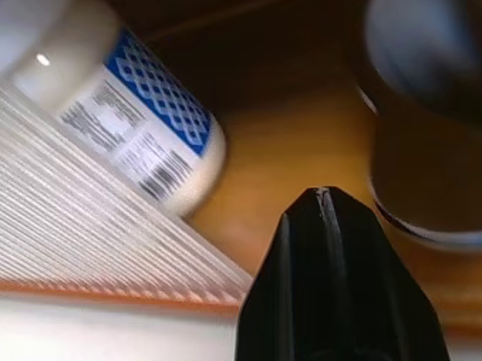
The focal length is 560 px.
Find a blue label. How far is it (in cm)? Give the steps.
Pixel: (131, 63)
Edge pixels: (115, 46), (208, 139)
Size in pixels = sqrt((208 - 115)^2 + (139 - 46)^2) = 132 px
True size: about 4.6 cm
Depth = focal length * true size / size in pixels = 560 * 4.6 / 132 = 19.5 cm
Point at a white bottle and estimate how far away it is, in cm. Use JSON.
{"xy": [49, 34], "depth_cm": 16.3}
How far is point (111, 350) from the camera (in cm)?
20.2
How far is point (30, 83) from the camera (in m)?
0.164
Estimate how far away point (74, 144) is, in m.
0.128
